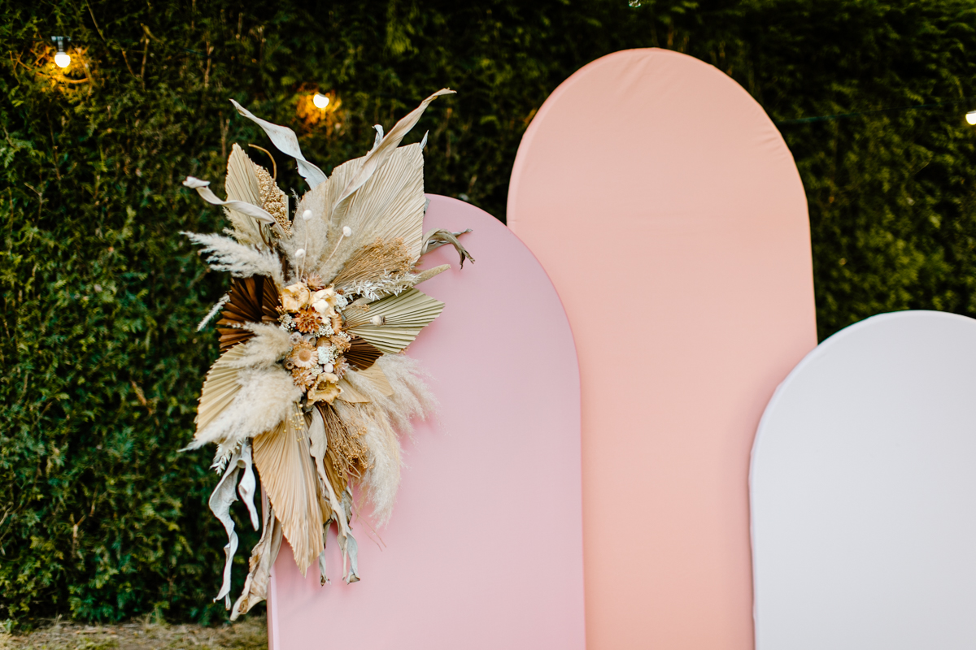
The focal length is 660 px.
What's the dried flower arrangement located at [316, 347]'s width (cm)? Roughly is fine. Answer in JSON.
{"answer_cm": 40}
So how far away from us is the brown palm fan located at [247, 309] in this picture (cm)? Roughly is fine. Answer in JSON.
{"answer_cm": 117}
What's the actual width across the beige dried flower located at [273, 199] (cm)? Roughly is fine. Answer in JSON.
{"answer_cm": 5}
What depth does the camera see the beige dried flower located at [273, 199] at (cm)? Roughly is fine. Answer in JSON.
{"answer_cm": 120}
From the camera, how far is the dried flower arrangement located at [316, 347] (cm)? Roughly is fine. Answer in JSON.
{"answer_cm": 120}
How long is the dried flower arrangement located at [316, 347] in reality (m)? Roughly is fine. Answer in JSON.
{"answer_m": 0.91}
